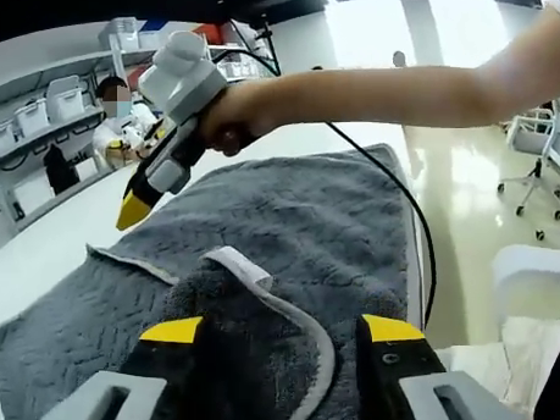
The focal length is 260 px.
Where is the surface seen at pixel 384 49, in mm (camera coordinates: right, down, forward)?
(1913, -2902, 3730)

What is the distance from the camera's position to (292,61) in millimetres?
4485

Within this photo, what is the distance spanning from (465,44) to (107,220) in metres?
5.340

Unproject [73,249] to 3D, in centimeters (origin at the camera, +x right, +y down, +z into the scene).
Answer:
(-35.9, 7.1, 33.8)

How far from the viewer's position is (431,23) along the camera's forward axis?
3076mm

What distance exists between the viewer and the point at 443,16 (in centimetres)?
288.9

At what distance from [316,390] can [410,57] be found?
5063mm

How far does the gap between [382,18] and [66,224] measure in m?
5.158

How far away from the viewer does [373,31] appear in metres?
3.629

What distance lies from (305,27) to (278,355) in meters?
5.344

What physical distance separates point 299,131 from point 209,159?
0.257 meters

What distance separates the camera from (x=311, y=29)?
403.4 centimetres

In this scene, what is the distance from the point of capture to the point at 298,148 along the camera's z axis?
0.517 meters

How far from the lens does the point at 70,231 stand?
438 mm

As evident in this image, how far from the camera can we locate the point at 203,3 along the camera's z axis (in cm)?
286.3

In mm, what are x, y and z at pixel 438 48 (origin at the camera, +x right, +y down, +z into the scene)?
(2839, -2864, 3259)

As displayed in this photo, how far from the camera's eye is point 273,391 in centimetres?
10.0
